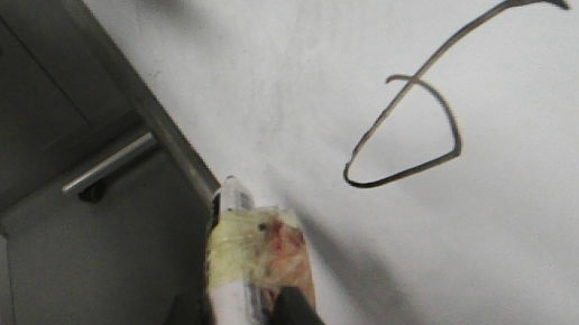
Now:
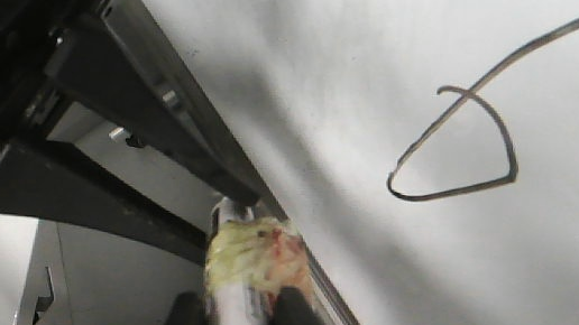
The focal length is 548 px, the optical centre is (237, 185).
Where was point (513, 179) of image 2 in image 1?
[458, 153]
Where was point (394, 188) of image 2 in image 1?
[350, 178]
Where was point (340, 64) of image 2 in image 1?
[297, 67]
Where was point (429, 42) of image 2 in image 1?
[377, 37]
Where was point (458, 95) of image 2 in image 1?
[404, 82]
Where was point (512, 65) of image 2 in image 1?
[450, 50]
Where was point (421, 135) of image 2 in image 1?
[373, 123]
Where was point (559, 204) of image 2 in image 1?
[498, 171]
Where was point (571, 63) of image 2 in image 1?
[501, 42]
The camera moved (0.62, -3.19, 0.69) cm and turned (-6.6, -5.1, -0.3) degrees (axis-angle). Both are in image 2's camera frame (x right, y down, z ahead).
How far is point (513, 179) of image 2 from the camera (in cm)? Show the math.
Same point in image 1: (458, 153)
Lens distortion: small
Without the rotation = (458, 153) rotated by (6.6, 5.1, 0.3) degrees = (521, 88)
Parallax in y = 88 - 179 = -91 px
Pixels from centre = 88 - 185 = -97 px
Depth = (focal length × move down - pixels from centre × move ahead) / parallax = (548 × (-3.19) - (-97) × 0.69) / (-91) = (-1748.12 - (-66.93)) / (-91) = -1681.19 / (-91) = 18.5 cm
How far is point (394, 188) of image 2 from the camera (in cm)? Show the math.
Same point in image 1: (350, 178)
Lens distortion: small
Without the rotation = (350, 178) rotated by (6.6, 5.1, 0.3) degrees = (403, 114)
Parallax in y = 114 - 188 = -74 px
Pixels from centre = 114 - 185 = -71 px
Depth = (focal length × move down - pixels from centre × move ahead) / parallax = (548 × (-3.19) - (-71) × 0.69) / (-74) = (-1748.12 - (-48.99)) / (-74) = -1699.13 / (-74) = 23.0 cm
